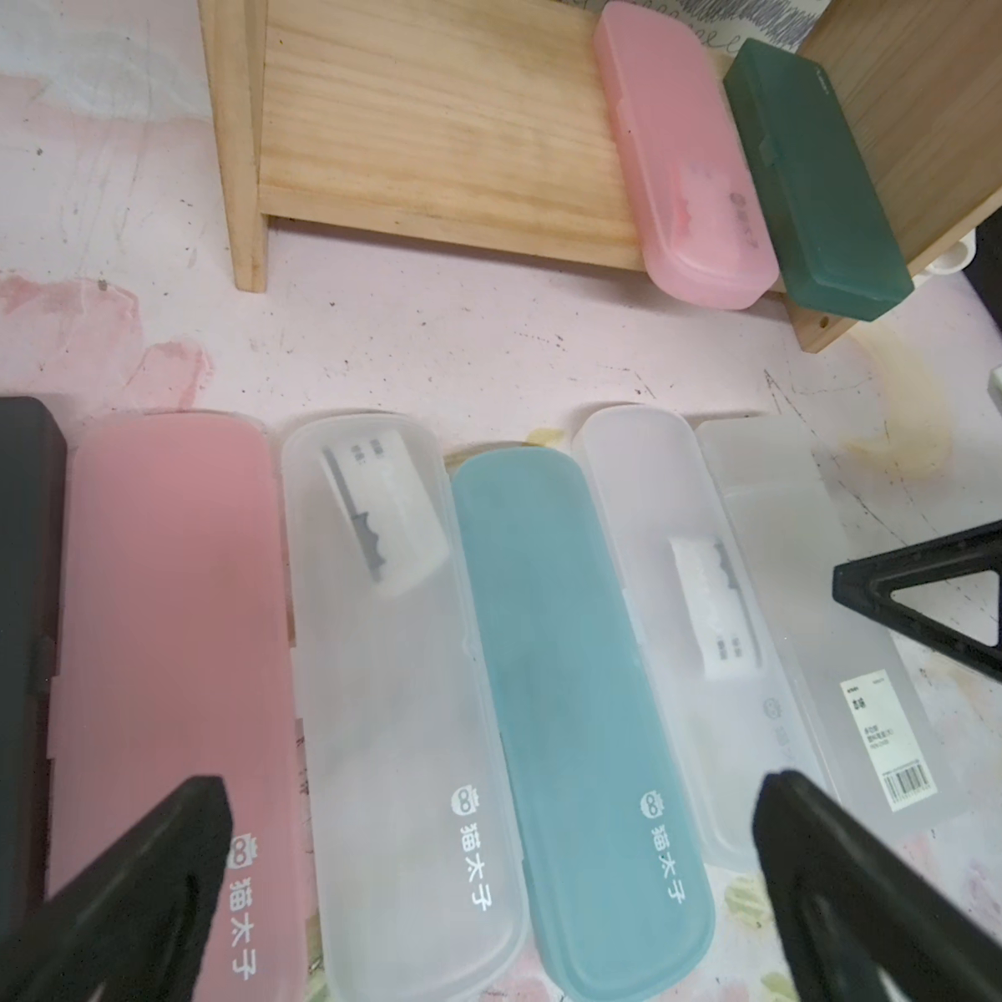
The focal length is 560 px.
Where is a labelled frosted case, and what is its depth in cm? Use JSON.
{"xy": [417, 840], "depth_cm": 21.0}
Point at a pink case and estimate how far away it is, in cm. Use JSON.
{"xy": [690, 185], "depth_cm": 30.7}
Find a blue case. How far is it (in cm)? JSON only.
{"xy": [617, 885], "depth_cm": 22.6}
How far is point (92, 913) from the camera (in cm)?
6.5
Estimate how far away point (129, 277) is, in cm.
28.2
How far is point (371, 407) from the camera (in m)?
0.295
